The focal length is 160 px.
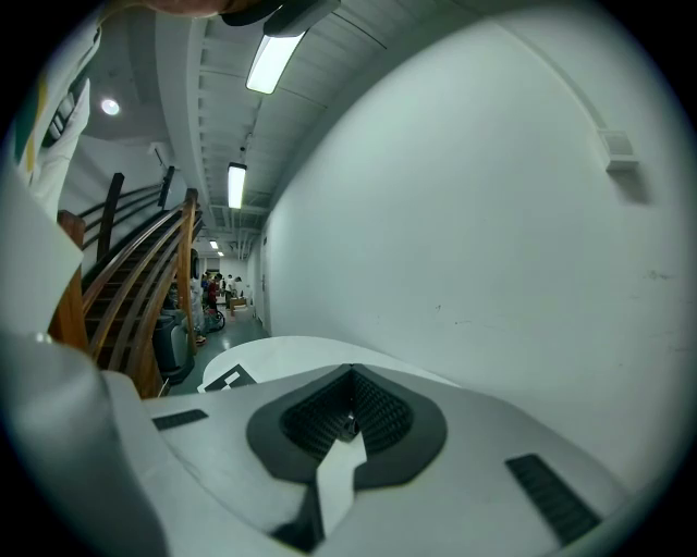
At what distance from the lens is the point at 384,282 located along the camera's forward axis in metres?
0.624

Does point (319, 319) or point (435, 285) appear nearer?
point (435, 285)

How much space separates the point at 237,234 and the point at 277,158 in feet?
8.950

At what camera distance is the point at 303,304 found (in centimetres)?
129.7

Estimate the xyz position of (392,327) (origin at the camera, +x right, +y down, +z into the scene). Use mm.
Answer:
(156, 177, 588)

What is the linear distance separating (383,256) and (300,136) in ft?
5.947

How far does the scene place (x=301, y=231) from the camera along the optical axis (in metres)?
1.336

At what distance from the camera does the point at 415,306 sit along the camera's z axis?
0.516m

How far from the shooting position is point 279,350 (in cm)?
65.4

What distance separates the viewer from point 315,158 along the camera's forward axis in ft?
3.863

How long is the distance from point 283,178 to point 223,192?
1.292m

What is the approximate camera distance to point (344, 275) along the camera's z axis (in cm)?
83.9

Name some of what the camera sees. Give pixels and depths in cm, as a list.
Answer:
- white wall (490, 219): 32.8 cm

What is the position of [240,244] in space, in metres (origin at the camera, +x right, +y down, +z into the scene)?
(-3.015, -0.992, 3.919)

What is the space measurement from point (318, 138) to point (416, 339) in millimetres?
1660

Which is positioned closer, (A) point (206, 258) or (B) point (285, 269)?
(B) point (285, 269)

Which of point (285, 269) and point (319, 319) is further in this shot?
point (285, 269)

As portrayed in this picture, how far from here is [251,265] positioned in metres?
4.115
